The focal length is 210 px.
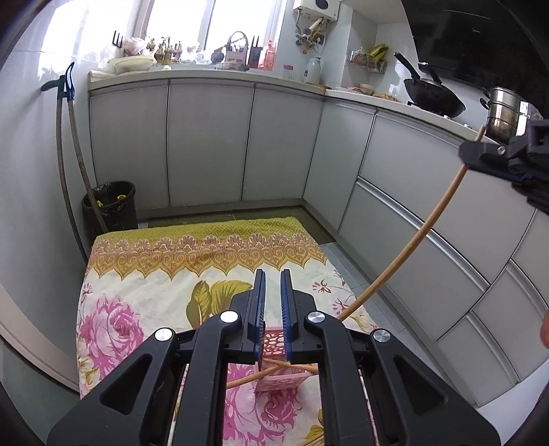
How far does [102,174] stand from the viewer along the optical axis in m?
0.759

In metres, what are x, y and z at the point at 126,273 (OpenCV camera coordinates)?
(-0.323, 0.108, 0.371)

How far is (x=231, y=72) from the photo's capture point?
75.5cm

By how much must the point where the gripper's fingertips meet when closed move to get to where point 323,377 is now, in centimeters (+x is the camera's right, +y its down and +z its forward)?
(1.7, 1.7, -7.4)

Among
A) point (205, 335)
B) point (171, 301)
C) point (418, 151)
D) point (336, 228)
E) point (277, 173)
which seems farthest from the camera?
point (277, 173)

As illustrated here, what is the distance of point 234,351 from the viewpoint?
63 millimetres

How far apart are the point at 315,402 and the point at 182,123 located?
3.477 ft

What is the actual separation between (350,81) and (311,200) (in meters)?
0.946

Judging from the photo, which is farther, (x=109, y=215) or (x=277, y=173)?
(x=277, y=173)

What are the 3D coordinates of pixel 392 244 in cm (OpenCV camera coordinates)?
(47.7, 8.1, 76.2)

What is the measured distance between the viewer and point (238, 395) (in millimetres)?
241

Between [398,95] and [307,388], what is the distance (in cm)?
161.3

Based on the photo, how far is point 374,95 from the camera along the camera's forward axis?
1.026m

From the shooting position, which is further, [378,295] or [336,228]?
[336,228]

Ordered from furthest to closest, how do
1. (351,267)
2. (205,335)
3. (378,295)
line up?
(351,267) → (378,295) → (205,335)

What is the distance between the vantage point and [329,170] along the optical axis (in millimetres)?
1085

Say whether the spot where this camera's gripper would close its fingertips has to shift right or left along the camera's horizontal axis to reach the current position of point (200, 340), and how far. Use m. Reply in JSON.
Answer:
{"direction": "left", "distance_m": 0.025}

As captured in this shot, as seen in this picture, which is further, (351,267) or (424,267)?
(351,267)

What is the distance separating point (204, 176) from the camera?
102.1 centimetres

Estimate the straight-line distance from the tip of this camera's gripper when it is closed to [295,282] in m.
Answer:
0.348

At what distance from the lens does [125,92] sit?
2.000 ft

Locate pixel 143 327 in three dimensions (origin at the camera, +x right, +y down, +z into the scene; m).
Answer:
(-0.236, 0.185, 0.294)

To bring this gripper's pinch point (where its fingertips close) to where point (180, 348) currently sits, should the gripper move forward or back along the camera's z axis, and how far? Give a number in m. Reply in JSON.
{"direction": "back", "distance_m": 0.069}

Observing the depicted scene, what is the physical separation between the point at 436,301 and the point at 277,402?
667mm

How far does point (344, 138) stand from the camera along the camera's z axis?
3.087 feet

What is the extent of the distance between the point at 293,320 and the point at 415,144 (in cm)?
79.6

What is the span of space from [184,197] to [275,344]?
0.953m
